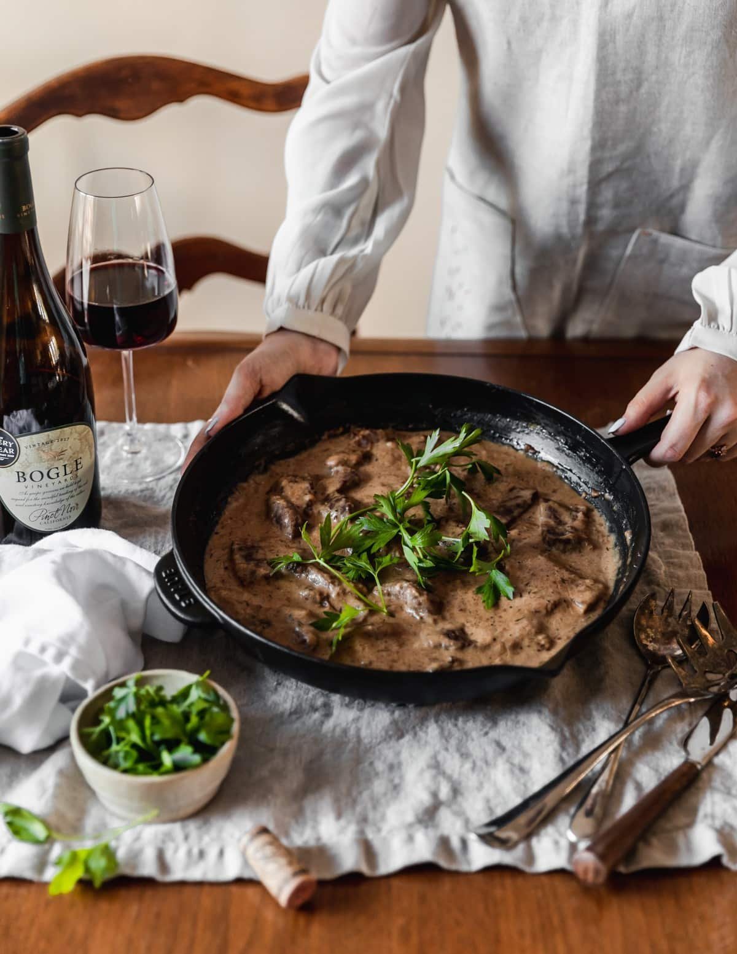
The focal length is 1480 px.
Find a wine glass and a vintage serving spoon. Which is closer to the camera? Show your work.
Wine glass: at (123, 300), depth ≈ 100.7 cm
Vintage serving spoon: at (656, 658), depth ≈ 88.3 cm
Comparison: 88.3 < 100.7
Closer to the camera: vintage serving spoon
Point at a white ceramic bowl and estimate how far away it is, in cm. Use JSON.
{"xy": [152, 787], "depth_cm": 76.1}
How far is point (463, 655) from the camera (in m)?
0.865
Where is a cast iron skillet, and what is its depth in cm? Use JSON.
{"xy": [400, 412], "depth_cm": 106.1}
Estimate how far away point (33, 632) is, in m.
0.839
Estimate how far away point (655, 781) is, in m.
0.820
